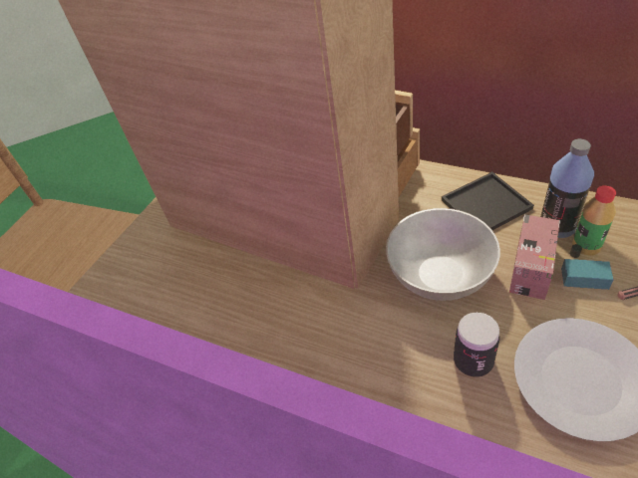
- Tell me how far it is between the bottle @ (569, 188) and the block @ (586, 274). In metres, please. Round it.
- 0.15 meters
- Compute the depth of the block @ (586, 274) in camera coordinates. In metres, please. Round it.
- 0.87 meters
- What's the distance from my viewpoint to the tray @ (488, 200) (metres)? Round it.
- 1.06 meters
